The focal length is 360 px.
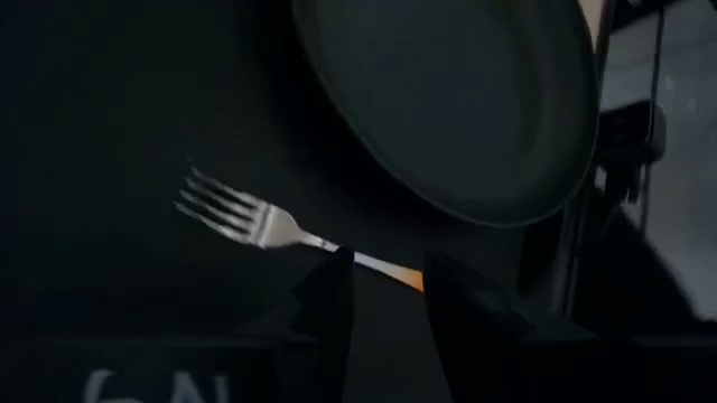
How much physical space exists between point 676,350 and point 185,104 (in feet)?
0.580

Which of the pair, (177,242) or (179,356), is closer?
(179,356)

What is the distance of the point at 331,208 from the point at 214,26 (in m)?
0.104

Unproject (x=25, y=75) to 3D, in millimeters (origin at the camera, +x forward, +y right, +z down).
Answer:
(134, -126, -49)

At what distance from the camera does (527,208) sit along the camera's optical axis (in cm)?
23.4

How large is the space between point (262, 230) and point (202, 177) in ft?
0.117

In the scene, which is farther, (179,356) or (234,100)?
(234,100)

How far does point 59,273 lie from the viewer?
13.2 centimetres

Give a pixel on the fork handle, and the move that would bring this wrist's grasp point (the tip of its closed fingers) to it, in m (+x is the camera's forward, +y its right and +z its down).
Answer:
(387, 269), offset (0.092, 0.004, 0.016)

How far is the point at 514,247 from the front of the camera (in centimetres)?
25.6

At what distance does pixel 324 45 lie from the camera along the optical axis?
19.1 centimetres

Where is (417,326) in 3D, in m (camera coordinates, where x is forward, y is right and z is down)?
(0.207, 0.032, 0.069)

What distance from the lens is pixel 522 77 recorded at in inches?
10.83

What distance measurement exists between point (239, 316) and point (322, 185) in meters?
0.074

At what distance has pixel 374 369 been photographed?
0.190 m

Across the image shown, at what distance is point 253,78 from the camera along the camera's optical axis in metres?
0.178

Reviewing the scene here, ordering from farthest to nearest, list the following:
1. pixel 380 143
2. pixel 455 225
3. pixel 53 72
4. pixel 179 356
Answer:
pixel 455 225 → pixel 380 143 → pixel 53 72 → pixel 179 356

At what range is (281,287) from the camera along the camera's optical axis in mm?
172
